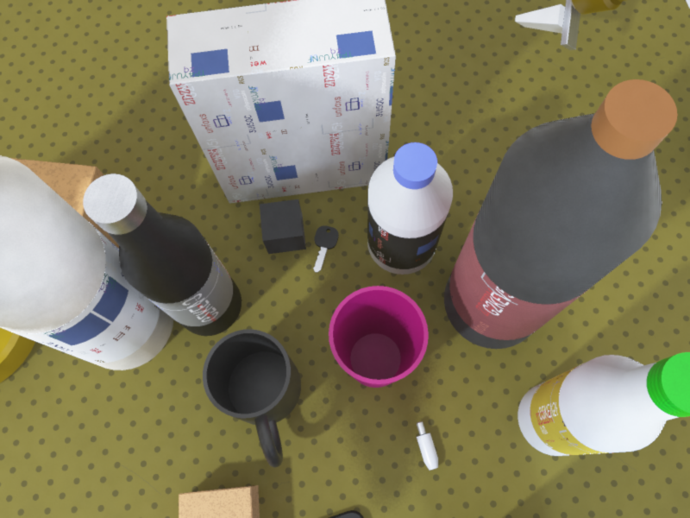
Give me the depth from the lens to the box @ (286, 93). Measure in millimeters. 433 millimeters
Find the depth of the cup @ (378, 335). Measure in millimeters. 540 millimeters
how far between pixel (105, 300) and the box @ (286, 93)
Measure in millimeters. 190 millimeters
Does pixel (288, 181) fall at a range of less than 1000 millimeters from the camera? Yes
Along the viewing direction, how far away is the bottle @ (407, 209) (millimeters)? 447 millimeters
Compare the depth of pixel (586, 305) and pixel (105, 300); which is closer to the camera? Pixel (105, 300)
